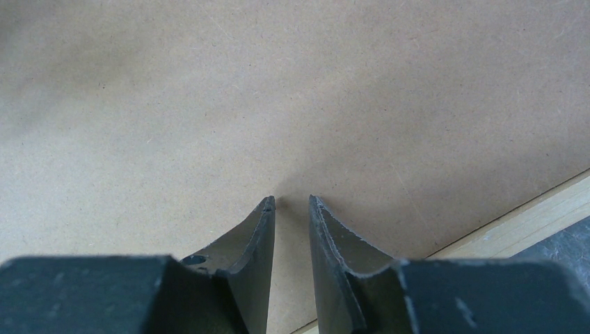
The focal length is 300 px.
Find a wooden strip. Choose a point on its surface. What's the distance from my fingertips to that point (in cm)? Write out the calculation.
Where the fingertips would meet: pixel (291, 202), depth ≈ 14.9 cm
Wooden strip: pixel (558, 209), depth ≈ 13.5 cm
Forward = object depth − fingertip depth = 13.5 − 14.9 = -1.4 cm
Right of the fingertips ≈ 12.1 cm
Down from the fingertips ≈ 0.1 cm
Distance = √(forward² + right² + down²) = √((-1.4)² + 12.1² + 0.1²) = 12.2 cm
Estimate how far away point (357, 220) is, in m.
0.153
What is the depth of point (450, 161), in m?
0.144
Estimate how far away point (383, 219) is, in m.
0.151
